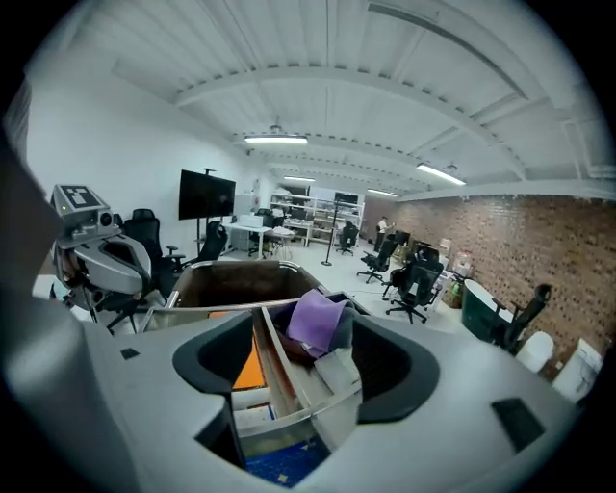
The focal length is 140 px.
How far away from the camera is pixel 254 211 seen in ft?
11.702

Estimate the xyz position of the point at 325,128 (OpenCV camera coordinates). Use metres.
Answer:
(0.412, -2.150, 2.260)

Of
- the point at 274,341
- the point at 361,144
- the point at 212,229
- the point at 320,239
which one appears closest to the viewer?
the point at 274,341

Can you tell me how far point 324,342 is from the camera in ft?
0.759

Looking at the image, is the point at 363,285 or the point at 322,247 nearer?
the point at 363,285

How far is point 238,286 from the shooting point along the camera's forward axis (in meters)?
0.563

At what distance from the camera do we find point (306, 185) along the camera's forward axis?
498.5 centimetres

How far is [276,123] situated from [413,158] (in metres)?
2.902

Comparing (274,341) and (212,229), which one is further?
(212,229)

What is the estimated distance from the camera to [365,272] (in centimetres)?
322.7

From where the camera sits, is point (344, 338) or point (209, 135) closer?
point (344, 338)

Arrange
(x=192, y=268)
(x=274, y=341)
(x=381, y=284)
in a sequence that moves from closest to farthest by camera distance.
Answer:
1. (x=274, y=341)
2. (x=192, y=268)
3. (x=381, y=284)

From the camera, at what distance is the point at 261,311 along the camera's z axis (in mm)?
273

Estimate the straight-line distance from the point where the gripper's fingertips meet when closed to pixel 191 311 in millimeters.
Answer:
249

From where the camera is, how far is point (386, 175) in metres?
3.746

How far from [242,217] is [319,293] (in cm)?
321.2

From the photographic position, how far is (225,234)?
4.708 ft

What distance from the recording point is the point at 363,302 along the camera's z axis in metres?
2.221

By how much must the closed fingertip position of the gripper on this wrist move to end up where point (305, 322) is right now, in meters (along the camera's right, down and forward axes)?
(0.011, 0.101, 0.159)

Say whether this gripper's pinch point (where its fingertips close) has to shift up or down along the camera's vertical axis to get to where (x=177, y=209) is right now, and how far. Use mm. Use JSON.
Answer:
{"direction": "up", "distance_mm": 634}

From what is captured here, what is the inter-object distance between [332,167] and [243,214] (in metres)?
2.843

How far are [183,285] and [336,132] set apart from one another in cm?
314.9

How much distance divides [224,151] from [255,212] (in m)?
1.611

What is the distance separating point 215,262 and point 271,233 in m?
2.511

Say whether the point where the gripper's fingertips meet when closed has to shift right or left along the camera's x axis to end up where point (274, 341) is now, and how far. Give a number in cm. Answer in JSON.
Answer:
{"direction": "left", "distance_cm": 3.9}

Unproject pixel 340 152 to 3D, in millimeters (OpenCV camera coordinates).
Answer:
(901, -2257, 3169)

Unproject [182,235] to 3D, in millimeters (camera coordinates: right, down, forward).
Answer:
(-2138, -156, 2122)
